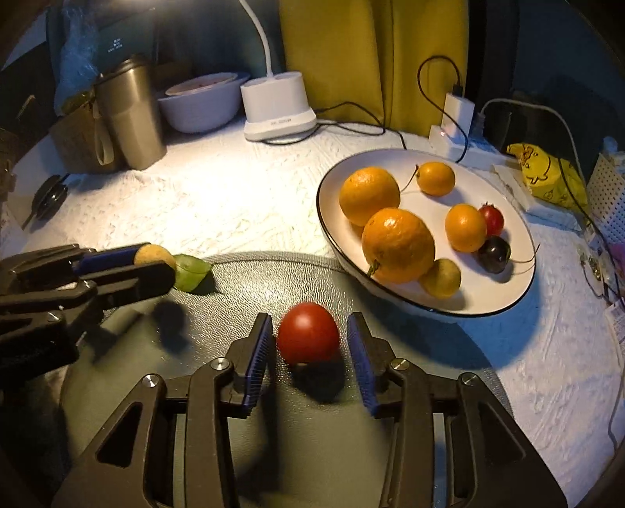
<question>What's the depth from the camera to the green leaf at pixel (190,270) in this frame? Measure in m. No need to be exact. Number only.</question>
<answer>0.15</answer>
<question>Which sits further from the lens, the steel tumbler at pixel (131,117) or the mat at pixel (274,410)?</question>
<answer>steel tumbler</answer>
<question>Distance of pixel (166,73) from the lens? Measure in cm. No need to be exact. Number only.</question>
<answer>27</answer>
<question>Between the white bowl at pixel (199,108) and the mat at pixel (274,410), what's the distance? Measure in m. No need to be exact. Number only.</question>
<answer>0.36</answer>
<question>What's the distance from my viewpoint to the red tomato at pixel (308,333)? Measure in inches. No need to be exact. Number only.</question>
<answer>4</answer>
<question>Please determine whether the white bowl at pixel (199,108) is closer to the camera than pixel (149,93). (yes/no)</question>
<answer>No</answer>
